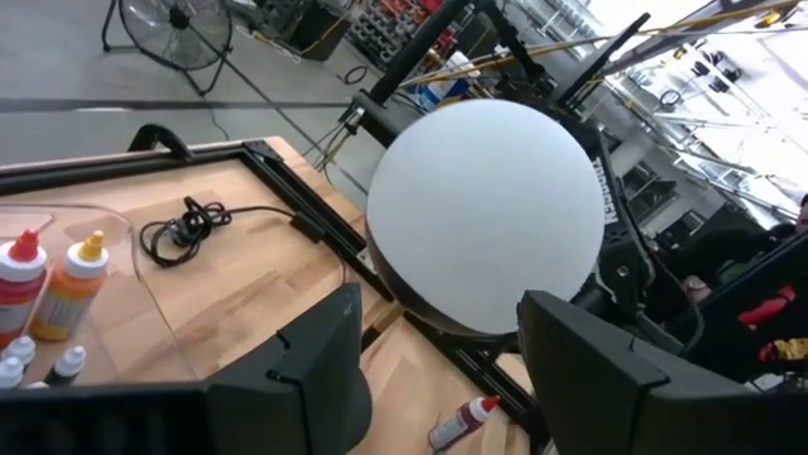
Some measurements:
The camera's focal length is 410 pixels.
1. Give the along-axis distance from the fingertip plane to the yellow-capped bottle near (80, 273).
Around 18.9 centimeters.
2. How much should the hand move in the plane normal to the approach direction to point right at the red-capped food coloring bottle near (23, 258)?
Left: 28.3 centimeters, down: 6.1 centimeters.
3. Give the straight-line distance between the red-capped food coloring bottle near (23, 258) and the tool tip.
Around 33.4 centimeters.
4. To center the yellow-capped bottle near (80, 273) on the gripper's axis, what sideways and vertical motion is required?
Left: 26.7 centimeters, down: 8.4 centimeters.
